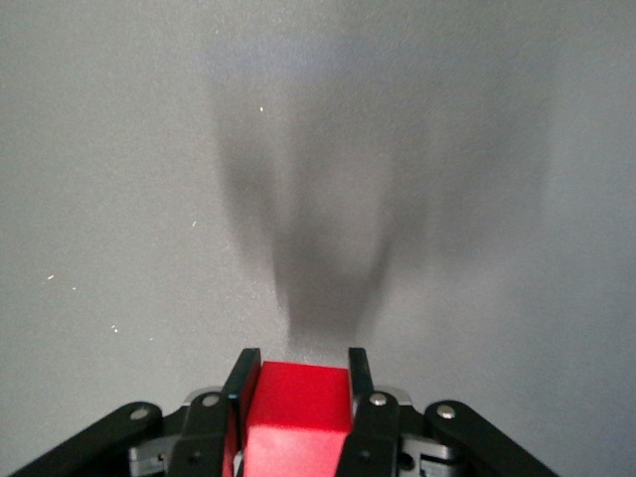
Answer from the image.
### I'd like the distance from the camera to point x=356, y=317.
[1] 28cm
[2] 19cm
2

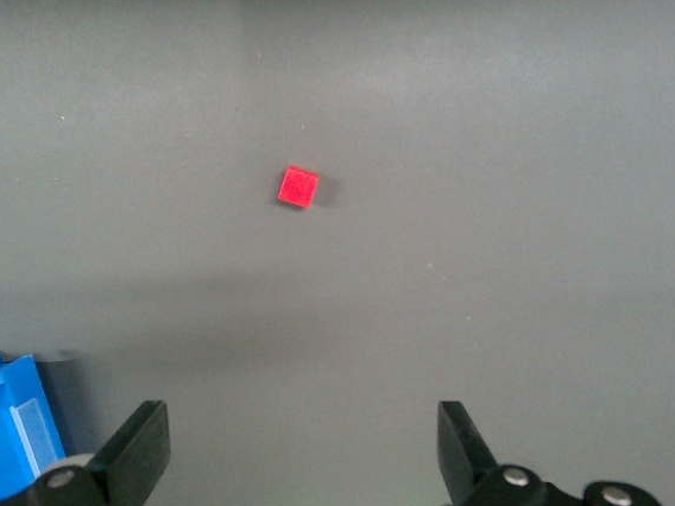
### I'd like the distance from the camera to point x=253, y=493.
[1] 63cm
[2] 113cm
1

